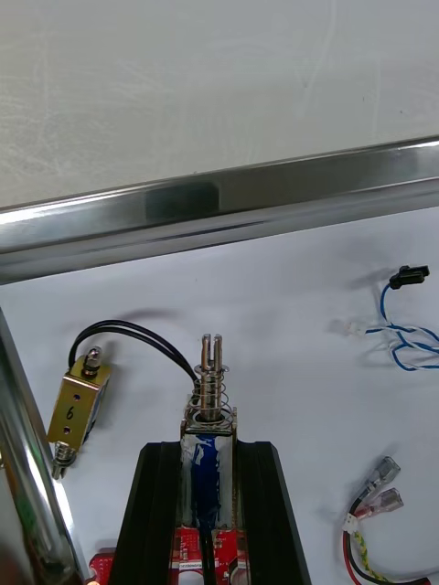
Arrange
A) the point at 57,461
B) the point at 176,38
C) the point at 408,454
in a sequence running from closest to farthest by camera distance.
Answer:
the point at 176,38 < the point at 57,461 < the point at 408,454

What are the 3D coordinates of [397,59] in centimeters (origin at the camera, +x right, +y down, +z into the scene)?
(6.7, -8.0, 12.7)

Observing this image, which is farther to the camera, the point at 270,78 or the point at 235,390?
the point at 235,390

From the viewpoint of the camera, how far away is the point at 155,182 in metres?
0.100

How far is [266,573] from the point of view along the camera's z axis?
6.4cm

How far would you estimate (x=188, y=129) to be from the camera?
0.412 feet

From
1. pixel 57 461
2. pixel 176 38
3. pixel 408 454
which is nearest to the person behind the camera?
pixel 176 38

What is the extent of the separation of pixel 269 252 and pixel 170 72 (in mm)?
71

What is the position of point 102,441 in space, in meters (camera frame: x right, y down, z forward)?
(-0.044, 0.065, 0.147)

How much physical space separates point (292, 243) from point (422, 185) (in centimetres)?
4.6

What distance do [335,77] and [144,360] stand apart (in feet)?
0.413

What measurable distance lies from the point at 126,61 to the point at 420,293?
0.141 m

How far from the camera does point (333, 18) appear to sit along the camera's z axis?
122 mm

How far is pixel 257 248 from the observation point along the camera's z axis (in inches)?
5.32

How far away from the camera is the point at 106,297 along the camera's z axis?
134 mm

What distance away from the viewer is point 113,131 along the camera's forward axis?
0.124m

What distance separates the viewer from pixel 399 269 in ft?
0.467

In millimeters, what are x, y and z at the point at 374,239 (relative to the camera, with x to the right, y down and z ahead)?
(64, -17, 139)

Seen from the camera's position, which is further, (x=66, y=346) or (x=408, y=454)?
(x=408, y=454)

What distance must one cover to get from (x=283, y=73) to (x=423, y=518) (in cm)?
20.9

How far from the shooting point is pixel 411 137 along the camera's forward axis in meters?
0.133

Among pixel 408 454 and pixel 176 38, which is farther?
pixel 408 454

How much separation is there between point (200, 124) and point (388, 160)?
2.46 inches
